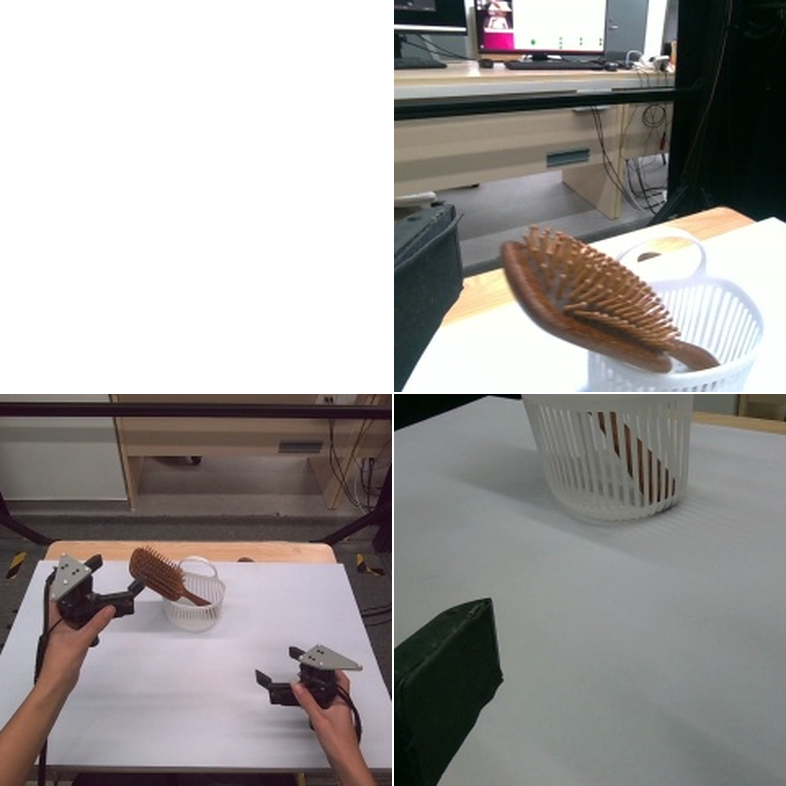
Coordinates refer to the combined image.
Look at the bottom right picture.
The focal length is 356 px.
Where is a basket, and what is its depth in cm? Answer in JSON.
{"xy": [608, 474], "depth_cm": 25.0}
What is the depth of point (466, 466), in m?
0.388
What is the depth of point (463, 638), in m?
0.073
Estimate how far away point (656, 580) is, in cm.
22.1
